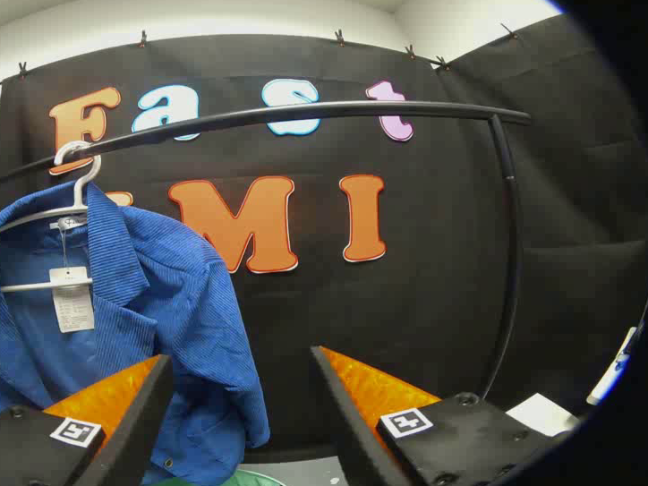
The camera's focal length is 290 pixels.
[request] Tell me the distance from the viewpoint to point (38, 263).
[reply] roughly 21.0 centimetres
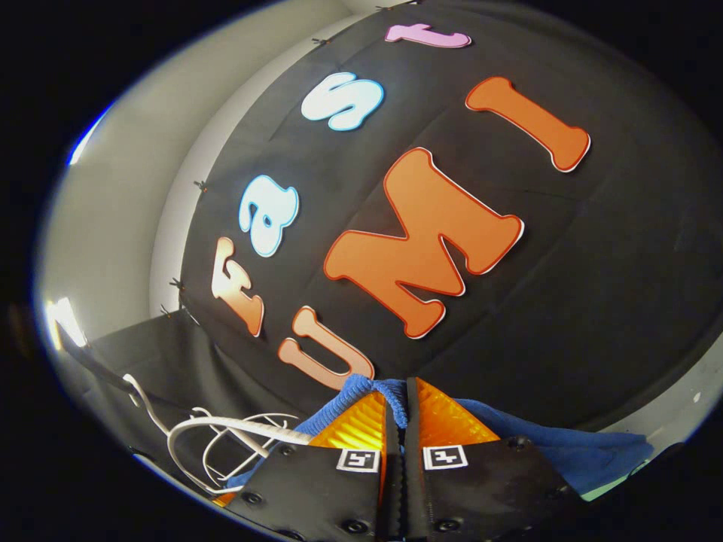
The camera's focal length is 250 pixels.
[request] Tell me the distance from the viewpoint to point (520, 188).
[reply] roughly 36.3 centimetres
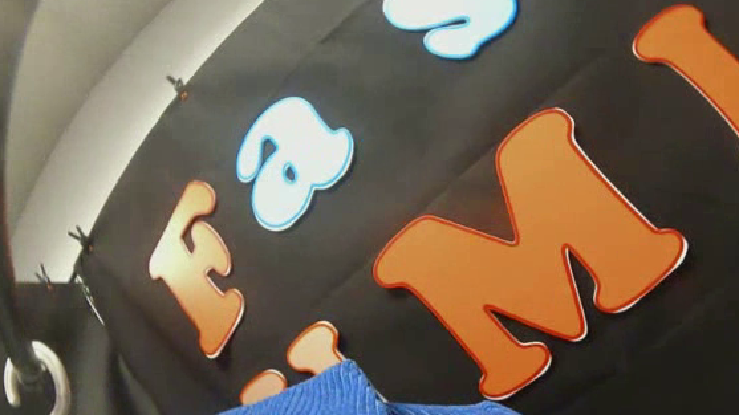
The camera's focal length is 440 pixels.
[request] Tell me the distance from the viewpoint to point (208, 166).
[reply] roughly 83.3 centimetres
